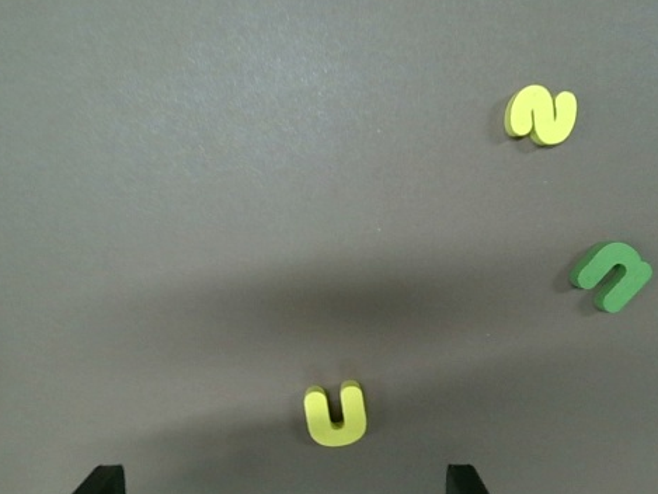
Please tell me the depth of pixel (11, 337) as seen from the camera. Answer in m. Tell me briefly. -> Estimated at 0.208 m.
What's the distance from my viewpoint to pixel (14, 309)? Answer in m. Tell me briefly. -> About 0.207 m.
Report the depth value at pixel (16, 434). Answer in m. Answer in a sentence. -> The camera is 0.212 m from pixel (16, 434).
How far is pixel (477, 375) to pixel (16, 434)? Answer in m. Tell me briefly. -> About 0.188 m.
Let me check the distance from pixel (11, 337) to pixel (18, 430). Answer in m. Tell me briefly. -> Roughly 0.038 m in a straight line.
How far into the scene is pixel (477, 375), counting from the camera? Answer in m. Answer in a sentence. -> That's 0.219 m.
